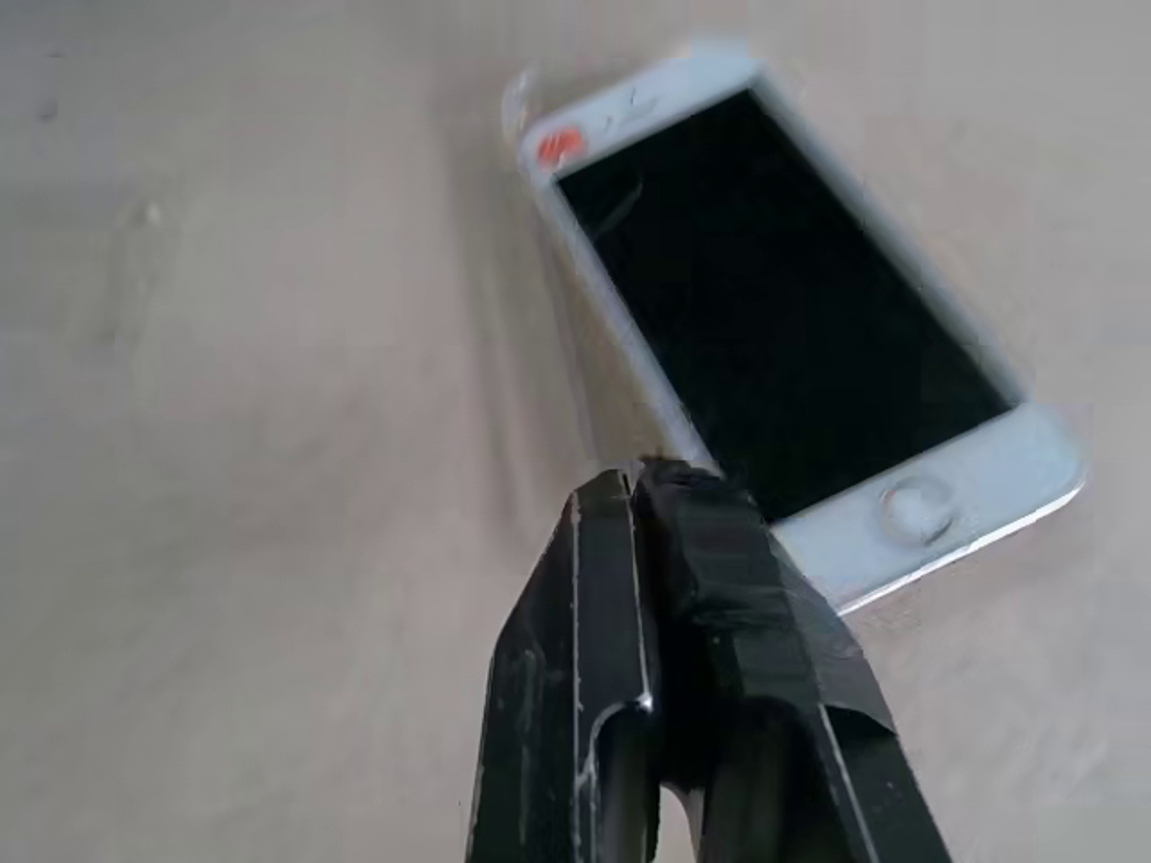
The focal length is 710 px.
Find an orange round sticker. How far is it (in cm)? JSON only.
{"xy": [565, 142], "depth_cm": 15.3}
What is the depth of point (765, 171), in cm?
14.3
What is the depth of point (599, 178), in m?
0.15
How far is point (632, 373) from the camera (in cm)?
13.3
